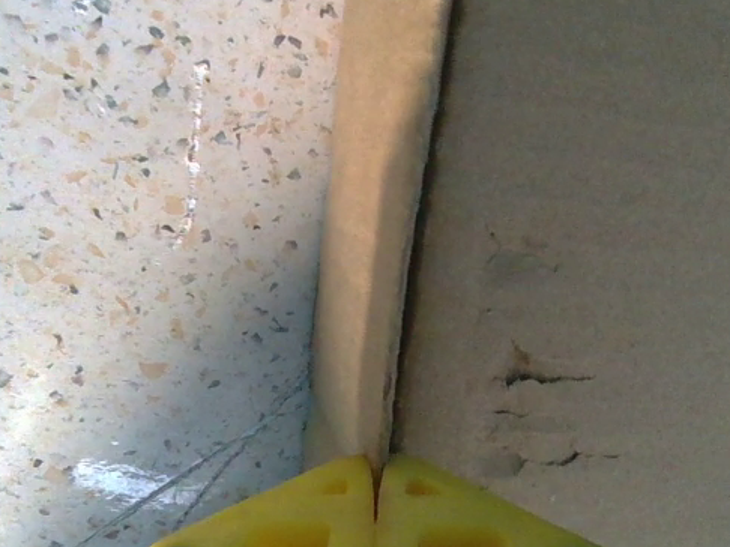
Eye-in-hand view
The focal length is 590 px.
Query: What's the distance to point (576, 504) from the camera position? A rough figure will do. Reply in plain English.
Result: Point (576, 504) sits 155mm from the camera.
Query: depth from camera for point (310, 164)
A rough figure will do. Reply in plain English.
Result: The estimated depth of point (310, 164) from the camera is 125mm.
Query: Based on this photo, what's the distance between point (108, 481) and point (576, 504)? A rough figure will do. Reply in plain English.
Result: A straight line from point (108, 481) to point (576, 504) would be 117mm long.
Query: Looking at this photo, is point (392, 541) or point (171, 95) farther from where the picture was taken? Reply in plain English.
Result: Of point (392, 541) and point (171, 95), the one with the larger depth is point (171, 95).
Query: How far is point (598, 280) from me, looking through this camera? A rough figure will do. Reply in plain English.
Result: The distance between the lens and point (598, 280) is 137mm.
